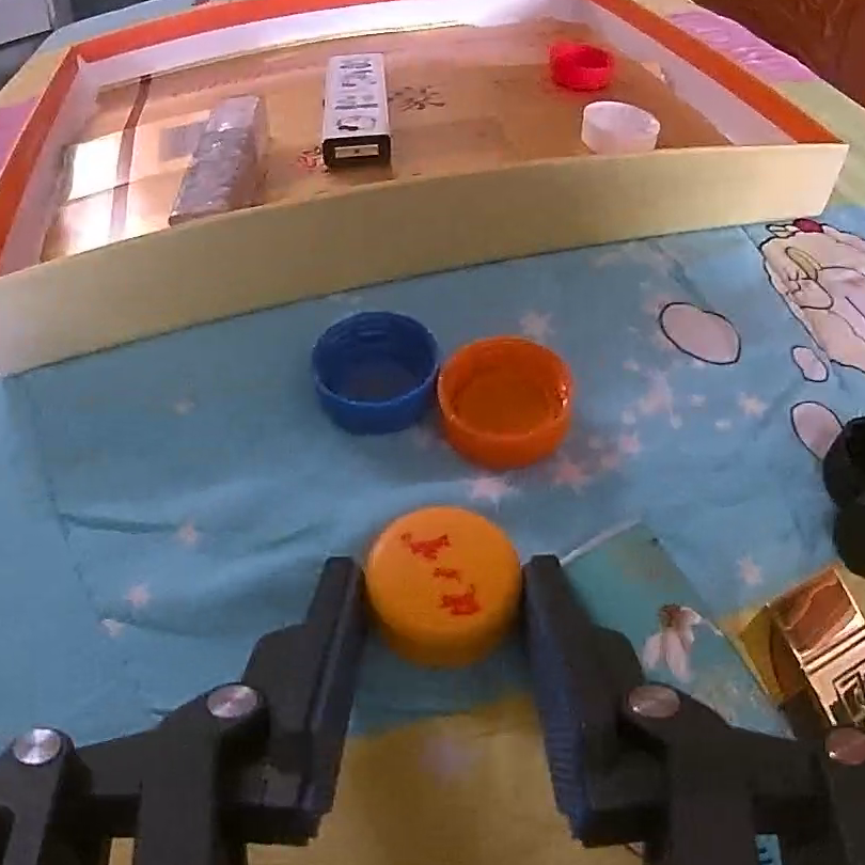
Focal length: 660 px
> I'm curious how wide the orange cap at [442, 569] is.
about 1.1 in
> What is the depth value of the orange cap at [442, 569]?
about 4.6 in
